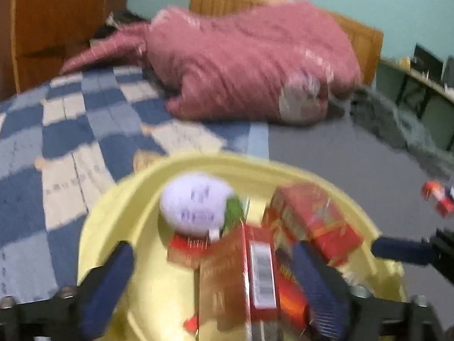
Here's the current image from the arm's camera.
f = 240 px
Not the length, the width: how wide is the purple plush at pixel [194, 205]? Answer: Around 1.9 inches
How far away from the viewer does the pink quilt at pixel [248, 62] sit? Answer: Around 14.7 inches
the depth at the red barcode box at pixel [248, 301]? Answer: Around 4.3 inches
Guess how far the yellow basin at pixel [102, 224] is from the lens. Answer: Around 6.0 inches
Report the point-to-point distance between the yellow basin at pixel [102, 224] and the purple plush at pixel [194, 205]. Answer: Around 2.6 inches
